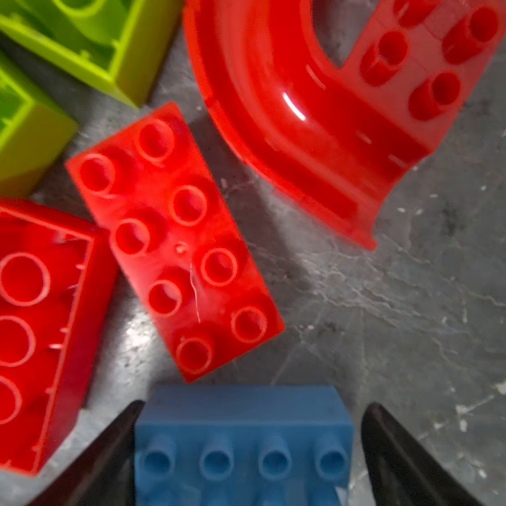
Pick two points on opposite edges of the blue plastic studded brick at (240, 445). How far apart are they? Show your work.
True size: about 5.9 cm
Edge pixels: (136, 445), (351, 445)
Size in the image = 351 - 136 = 215 px
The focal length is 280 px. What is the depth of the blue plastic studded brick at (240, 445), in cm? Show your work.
Depth = focal length * true size / size in the image = 280 * 5.9 / 215 = 7.7 cm
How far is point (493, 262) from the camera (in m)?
0.099
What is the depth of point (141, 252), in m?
0.072
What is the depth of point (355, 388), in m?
0.102
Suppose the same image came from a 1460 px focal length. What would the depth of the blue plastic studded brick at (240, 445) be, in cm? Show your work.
Depth = focal length * true size / size in the image = 1460 * 5.9 / 215 = 40.1 cm
